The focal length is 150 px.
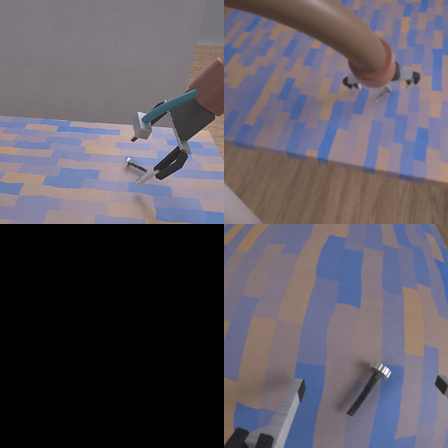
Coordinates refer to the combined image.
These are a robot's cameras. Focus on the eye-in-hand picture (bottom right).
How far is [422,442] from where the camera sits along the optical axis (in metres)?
0.12

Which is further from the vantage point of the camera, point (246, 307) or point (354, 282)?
point (354, 282)

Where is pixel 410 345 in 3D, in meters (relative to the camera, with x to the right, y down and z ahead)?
(0.079, 0.011, 0.145)

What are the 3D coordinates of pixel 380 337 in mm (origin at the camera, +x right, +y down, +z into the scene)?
(44, 2, 144)

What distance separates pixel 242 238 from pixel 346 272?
177mm

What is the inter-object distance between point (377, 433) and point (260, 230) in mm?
305

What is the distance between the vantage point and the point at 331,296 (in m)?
0.15

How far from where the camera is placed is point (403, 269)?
0.17 metres

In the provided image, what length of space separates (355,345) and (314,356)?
40 mm

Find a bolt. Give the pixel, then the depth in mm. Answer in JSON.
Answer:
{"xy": [369, 386], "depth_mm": 117}

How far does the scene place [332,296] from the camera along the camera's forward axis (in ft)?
0.49

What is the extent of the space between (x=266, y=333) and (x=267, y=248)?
119mm

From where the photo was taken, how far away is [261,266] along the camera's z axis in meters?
0.15

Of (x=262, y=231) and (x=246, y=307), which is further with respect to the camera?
(x=262, y=231)

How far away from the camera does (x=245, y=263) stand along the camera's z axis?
15.2cm

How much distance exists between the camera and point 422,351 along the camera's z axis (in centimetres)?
14.5

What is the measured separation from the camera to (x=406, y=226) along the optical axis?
0.709 ft
